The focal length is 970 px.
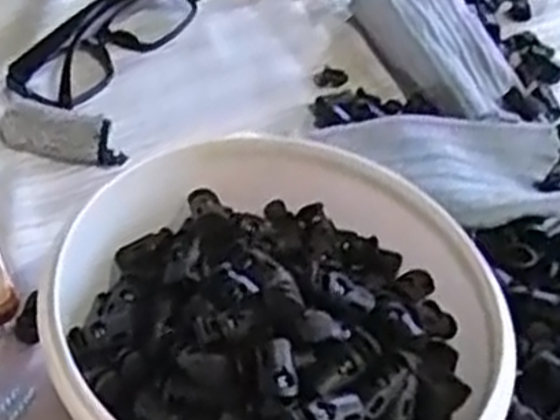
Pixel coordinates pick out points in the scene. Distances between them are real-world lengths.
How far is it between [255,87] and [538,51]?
158mm

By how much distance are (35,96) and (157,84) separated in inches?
2.73

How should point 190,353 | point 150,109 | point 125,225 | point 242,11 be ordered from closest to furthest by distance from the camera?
point 190,353 → point 125,225 → point 150,109 → point 242,11

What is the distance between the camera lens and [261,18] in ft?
1.907

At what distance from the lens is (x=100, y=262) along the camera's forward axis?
382 mm

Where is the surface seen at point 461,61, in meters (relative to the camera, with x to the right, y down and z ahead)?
(0.092, -0.077, 0.524)

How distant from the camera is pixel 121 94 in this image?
51.8cm

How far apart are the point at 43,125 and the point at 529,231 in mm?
233

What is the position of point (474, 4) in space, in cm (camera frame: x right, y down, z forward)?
(10.9, -11.8, 58.3)

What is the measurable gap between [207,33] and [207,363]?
279 mm

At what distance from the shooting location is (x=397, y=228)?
40.4 centimetres

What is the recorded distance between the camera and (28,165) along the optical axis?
0.468m

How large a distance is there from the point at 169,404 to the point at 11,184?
0.571 ft

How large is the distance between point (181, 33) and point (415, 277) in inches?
9.17

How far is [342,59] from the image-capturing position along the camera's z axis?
0.563m

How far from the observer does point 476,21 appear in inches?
22.20

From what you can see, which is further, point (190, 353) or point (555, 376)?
point (555, 376)

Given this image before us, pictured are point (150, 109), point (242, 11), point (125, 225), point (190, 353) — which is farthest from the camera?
point (242, 11)

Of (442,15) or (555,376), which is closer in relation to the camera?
(555,376)

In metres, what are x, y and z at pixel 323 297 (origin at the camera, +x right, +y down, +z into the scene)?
(0.015, 0.031, 0.354)

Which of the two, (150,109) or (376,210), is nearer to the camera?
(376,210)

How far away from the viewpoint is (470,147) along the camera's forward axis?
0.479m

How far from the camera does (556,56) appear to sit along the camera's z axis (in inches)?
22.75
